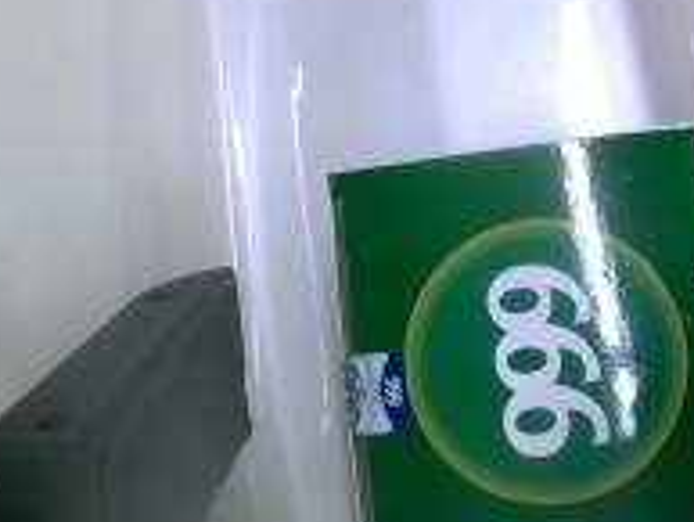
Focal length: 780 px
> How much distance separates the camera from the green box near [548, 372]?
The green box near [548, 372] sits about 14.5cm away.
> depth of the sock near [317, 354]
This photo doesn't show any sock.
